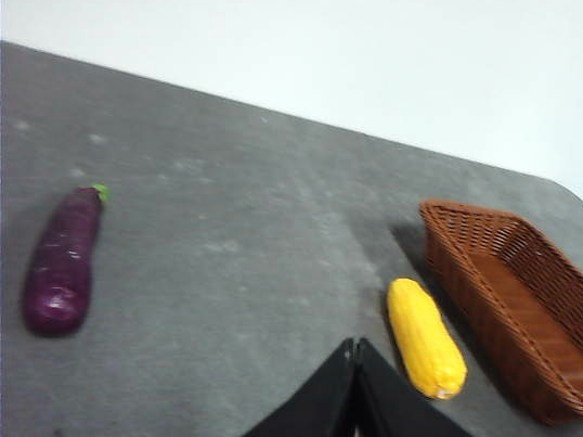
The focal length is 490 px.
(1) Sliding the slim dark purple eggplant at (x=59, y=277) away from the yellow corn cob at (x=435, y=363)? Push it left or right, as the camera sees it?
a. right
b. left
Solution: b.
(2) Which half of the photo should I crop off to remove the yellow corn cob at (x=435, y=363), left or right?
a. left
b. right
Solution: b.
